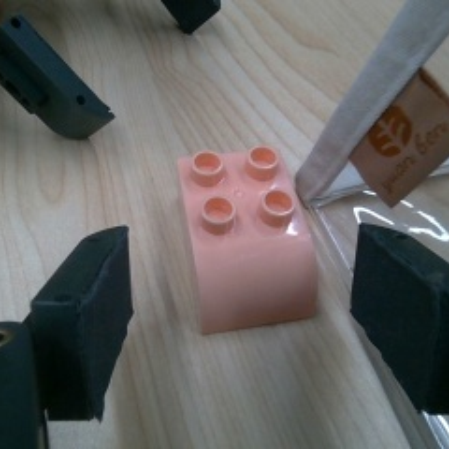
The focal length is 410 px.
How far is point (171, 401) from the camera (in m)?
0.101
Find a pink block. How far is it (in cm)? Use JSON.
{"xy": [251, 246], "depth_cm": 10.3}
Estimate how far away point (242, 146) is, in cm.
15.2
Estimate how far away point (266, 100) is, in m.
0.167
